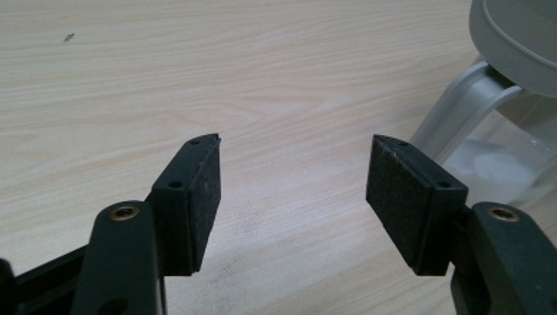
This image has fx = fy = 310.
<question>In this picture, how far from the camera is the surface at (224, 30), in cm? Reply in plain English.</question>
<answer>The picture puts the surface at (224, 30) at a depth of 31.9 cm.</answer>
<question>In this picture, how far from the camera is the surface at (19, 87), in cm? Reply in plain English.</question>
<answer>The picture puts the surface at (19, 87) at a depth of 22.8 cm.</answer>
<question>In this picture, how far from the camera is the surface at (81, 203), in cm? Reply in plain English.</question>
<answer>The picture puts the surface at (81, 203) at a depth of 17.3 cm.</answer>
<question>In this picture, how far from the camera is the surface at (32, 288), in cm? Reply in plain English.</question>
<answer>The picture puts the surface at (32, 288) at a depth of 6.3 cm.</answer>
<question>In this picture, how far from the camera is the surface at (68, 72), in cm? Reply in plain English.</question>
<answer>The picture puts the surface at (68, 72) at a depth of 24.5 cm.</answer>
<question>In this picture, how far from the camera is the surface at (104, 68), in cm? Reply in plain English.</question>
<answer>The picture puts the surface at (104, 68) at a depth of 25.4 cm.</answer>
<question>The surface at (27, 117) from the surface at (104, 68), distance, in cm? Reply in plain English.</question>
<answer>Taking depth into account, the surface at (27, 117) and the surface at (104, 68) are 7.0 cm apart.</answer>
